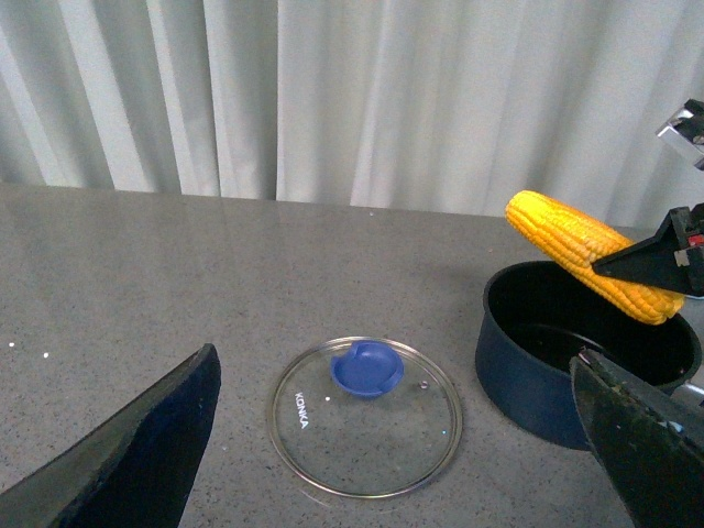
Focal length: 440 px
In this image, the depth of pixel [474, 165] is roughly 0.690 meters.
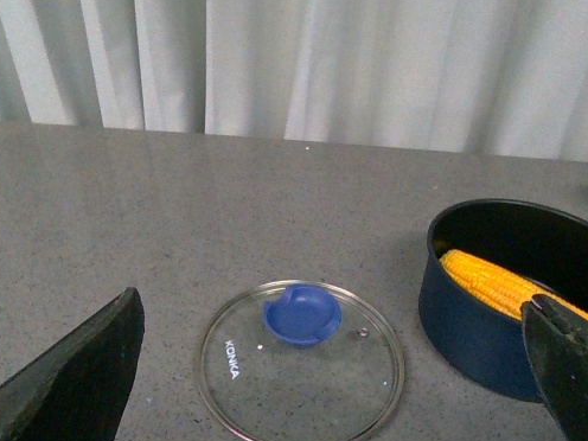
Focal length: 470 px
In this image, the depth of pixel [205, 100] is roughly 0.749 meters.
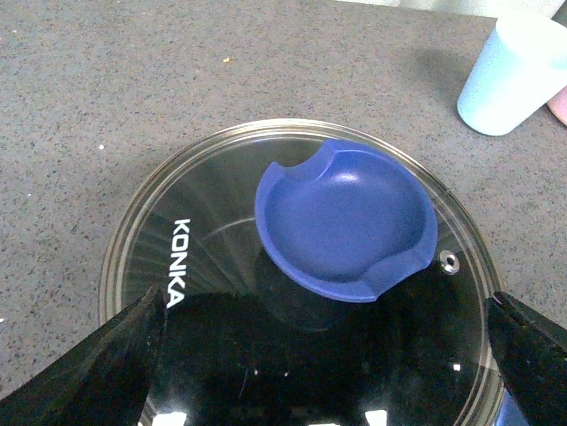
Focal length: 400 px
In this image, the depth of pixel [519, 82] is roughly 0.313 meters.
